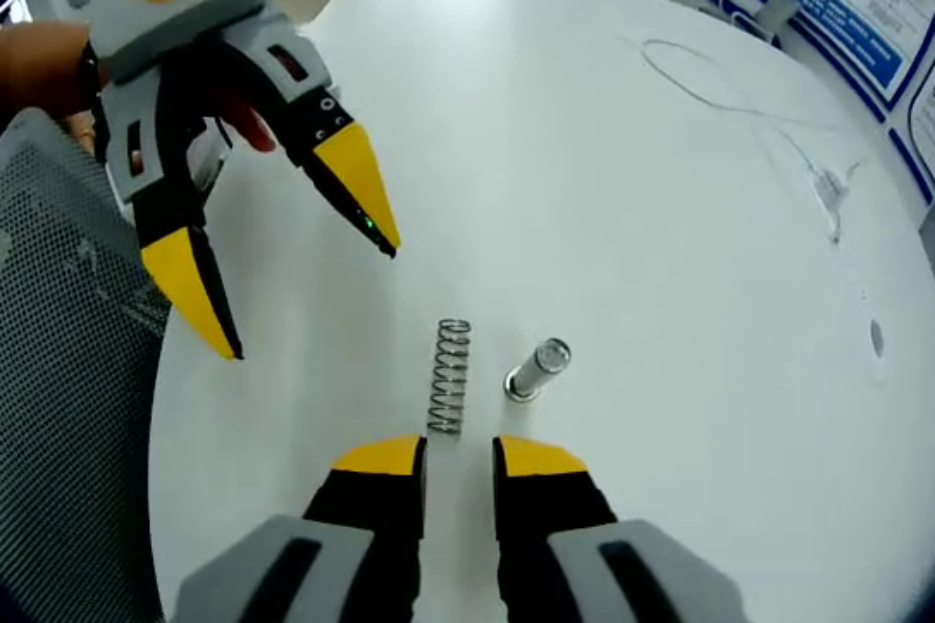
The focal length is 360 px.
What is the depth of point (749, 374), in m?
0.16
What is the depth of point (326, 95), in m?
0.12
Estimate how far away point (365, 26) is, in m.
0.33
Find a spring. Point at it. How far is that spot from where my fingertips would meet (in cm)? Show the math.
Where the fingertips would meet: at (472, 434), depth ~ 12.5 cm
Spring: at (452, 372), depth ~ 16.0 cm
Forward = object depth - fingertip depth = 16.0 - 12.5 = 3.5 cm
Right of the fingertips ~ -0.8 cm
Down from the fingertips ~ -1.5 cm
Total distance = sqrt(forward**2 + right**2 + down**2) = sqrt(3.5**2 + (-0.8)**2 + (-1.5)**2) = 3.9 cm
